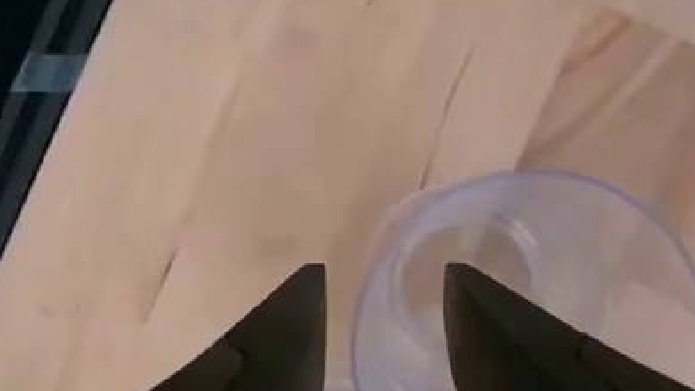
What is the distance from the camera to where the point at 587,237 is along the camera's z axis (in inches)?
7.60

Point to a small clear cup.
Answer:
[583, 258]

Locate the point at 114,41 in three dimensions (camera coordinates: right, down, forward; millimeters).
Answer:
(-80, -53, 196)

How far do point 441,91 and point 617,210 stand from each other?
7.1cm

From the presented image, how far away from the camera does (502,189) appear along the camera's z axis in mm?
193

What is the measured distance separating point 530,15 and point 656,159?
64 mm

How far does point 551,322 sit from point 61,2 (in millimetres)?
189

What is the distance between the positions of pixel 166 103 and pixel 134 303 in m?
0.069

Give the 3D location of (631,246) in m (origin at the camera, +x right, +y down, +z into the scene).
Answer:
(0.095, 0.017, 0.193)

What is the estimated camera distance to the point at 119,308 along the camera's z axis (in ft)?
0.654

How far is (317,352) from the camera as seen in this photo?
8.5 cm

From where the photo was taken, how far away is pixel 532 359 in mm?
71

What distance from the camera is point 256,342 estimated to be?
7.3 centimetres

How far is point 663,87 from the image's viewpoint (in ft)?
0.626

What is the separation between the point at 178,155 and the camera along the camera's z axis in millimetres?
197
